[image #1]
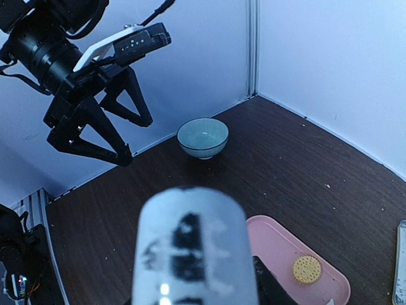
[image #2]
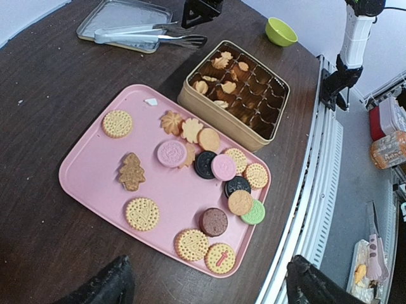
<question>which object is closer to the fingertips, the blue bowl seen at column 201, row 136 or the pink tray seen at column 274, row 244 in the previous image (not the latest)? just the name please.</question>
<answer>The pink tray</answer>
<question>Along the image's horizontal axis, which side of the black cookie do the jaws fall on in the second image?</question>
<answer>Right</answer>
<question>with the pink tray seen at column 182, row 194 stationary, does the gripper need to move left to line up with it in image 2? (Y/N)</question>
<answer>Y</answer>
